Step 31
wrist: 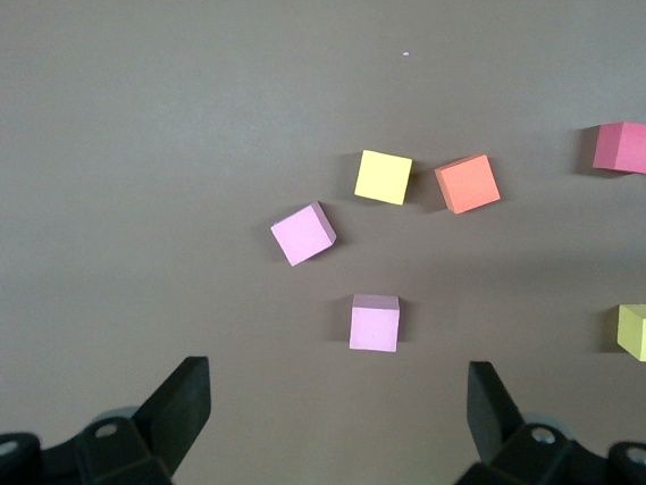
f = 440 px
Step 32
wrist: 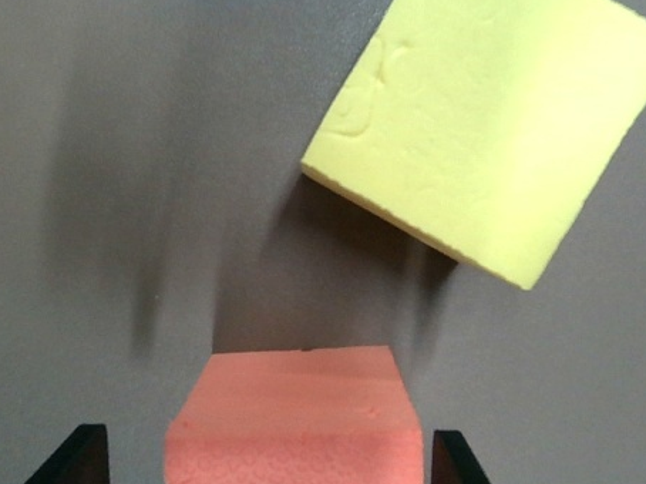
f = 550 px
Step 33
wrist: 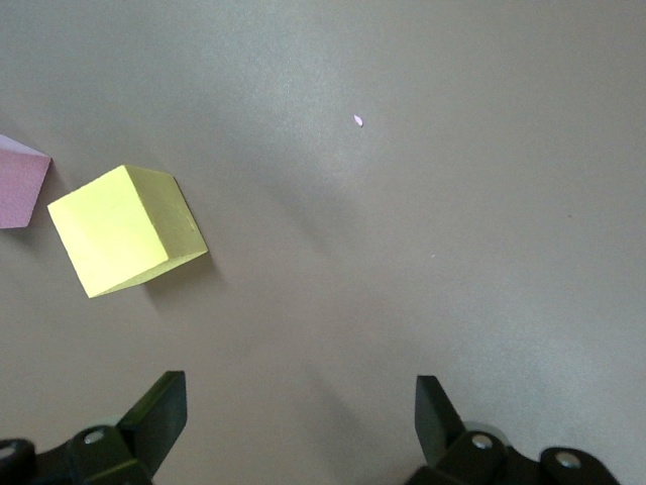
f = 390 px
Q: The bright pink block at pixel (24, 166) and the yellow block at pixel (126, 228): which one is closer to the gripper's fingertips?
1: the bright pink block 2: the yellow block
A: 2: the yellow block
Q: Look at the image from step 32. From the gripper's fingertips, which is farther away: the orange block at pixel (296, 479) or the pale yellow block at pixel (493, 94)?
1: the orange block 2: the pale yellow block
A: 2: the pale yellow block
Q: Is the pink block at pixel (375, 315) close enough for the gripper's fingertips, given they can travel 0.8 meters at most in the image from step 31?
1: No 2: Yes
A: 2: Yes
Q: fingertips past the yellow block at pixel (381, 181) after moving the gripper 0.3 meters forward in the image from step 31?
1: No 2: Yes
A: 1: No
